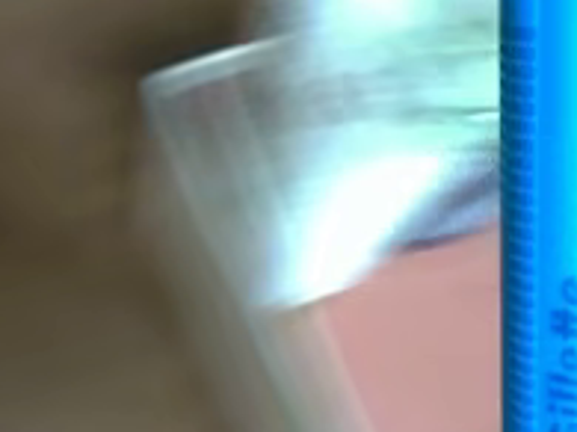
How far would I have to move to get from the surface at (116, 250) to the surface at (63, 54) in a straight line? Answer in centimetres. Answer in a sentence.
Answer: The segment joining the surface at (116, 250) and the surface at (63, 54) has a length of 7.7 centimetres.
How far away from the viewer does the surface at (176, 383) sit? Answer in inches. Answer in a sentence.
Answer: The camera is separated from the surface at (176, 383) by 12.8 inches.
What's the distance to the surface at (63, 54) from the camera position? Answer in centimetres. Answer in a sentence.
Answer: Seen from the camera, the surface at (63, 54) lies at a depth of 36.8 centimetres.
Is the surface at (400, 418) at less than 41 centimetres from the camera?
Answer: yes
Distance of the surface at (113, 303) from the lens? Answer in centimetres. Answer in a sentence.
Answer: Looking through the camera, the surface at (113, 303) is about 33.4 centimetres away.
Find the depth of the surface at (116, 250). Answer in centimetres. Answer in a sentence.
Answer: In this image, the depth of the surface at (116, 250) is roughly 34.1 centimetres.
